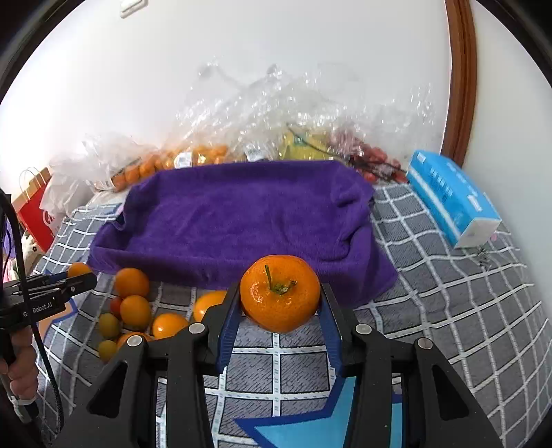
[request] What's the distance to the spot at pixel (x=249, y=136) from the camera position? Give it in cm.
[reply] 36.6
[request] Tell me by how much the spot at pixel (x=207, y=177) is farther from the camera than the spot at pixel (x=403, y=333). Give it in cm.
[reply] 19.4
[request] How far apart, point to point, are the spot at pixel (x=249, y=136) and the spot at pixel (x=348, y=173)? Give it in cm.
[reply] 20.0
[request] Assess if the spot at pixel (x=278, y=258) is at a larger distance from the camera than the spot at pixel (x=201, y=153). Yes or no?
[reply] no
[request] Please estimate how far the spot at pixel (x=278, y=258) lies from the spot at pixel (x=207, y=177). Give it in cm.
[reply] 28.3
[request] Work out how far the spot at pixel (x=287, y=332) is from the camera's viewpoint. Give it in cm.
[reply] 9.8
[request] Determine the distance from the spot at pixel (x=403, y=333) to the spot at pixel (x=201, y=153). Give it in cm.
[reply] 42.9
[request] How far away does the spot at pixel (x=348, y=173) sit from the point where this was shot? Give it in cm.
[reply] 28.0
